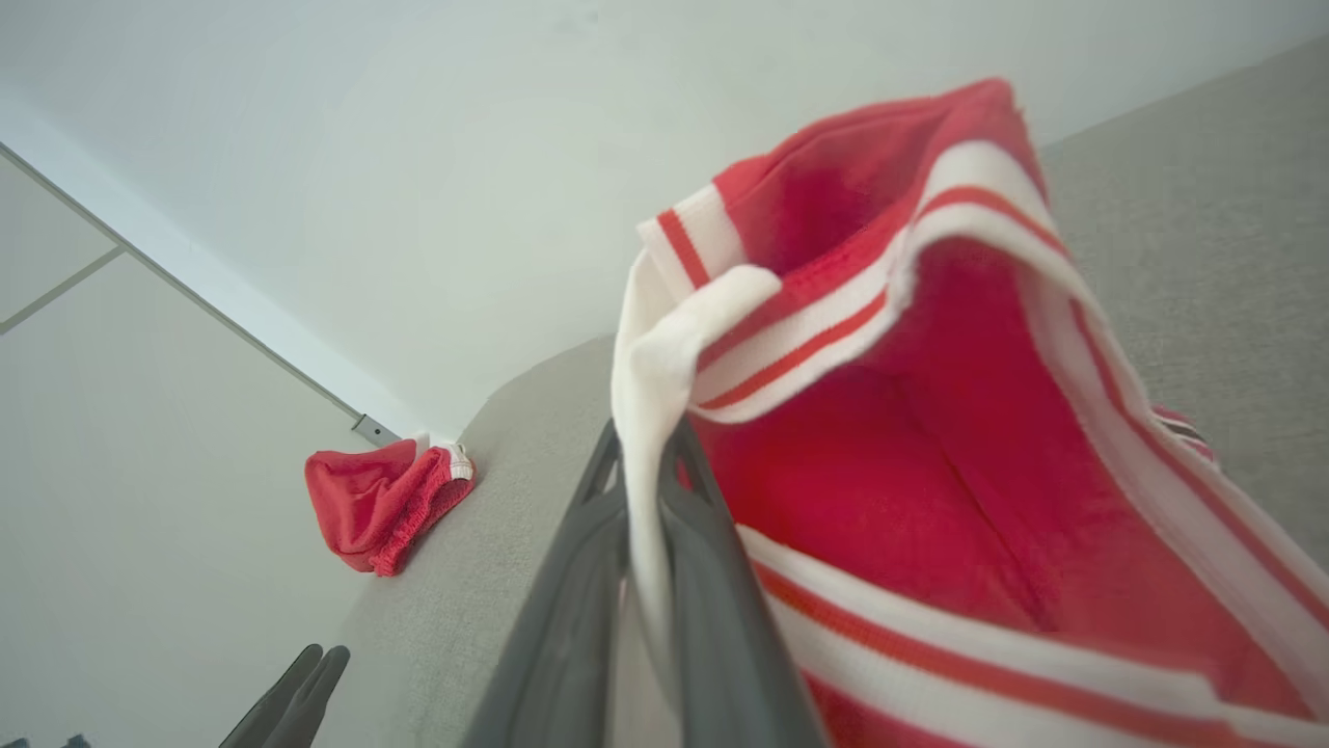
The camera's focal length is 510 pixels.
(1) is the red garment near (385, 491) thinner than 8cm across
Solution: No
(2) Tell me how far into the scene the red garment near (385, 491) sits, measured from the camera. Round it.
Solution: 49cm or so.
